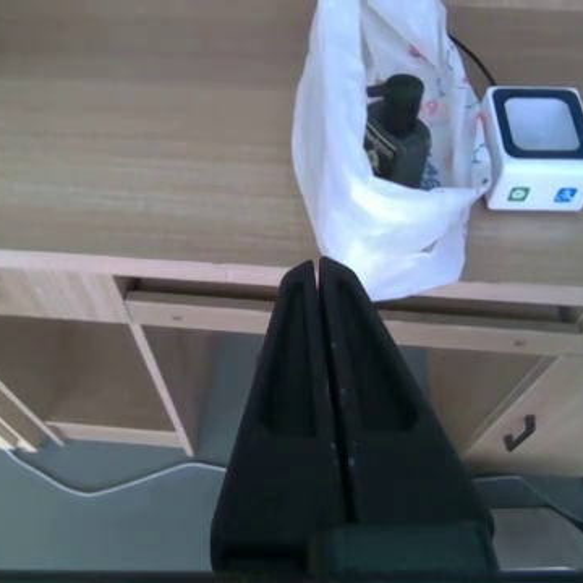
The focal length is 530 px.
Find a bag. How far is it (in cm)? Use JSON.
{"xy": [387, 225], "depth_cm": 38.9}
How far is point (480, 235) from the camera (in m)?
0.509
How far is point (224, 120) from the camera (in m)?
0.604
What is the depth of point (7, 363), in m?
0.876
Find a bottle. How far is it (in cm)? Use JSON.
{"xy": [395, 130], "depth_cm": 44.1}
